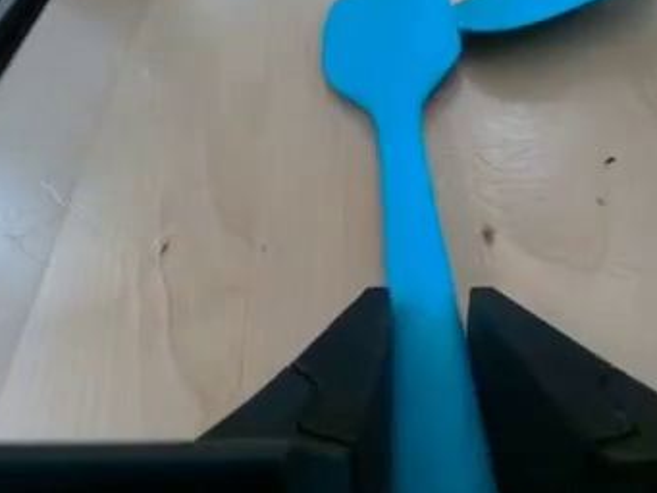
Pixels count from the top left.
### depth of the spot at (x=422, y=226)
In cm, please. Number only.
12.6

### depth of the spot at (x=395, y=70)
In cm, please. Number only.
17.3

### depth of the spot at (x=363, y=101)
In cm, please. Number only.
16.8

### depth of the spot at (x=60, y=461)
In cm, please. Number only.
3.6

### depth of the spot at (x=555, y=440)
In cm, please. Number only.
6.8

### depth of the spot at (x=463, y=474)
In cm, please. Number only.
8.9

